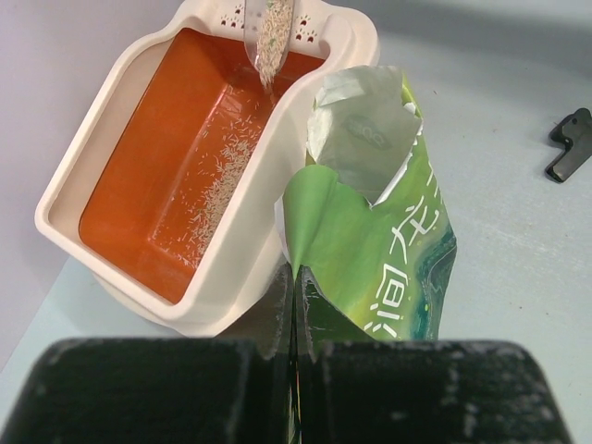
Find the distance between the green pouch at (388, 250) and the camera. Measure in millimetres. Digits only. 216
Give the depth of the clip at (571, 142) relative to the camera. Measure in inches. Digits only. 14.6
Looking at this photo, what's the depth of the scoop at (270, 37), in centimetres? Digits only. 42.2
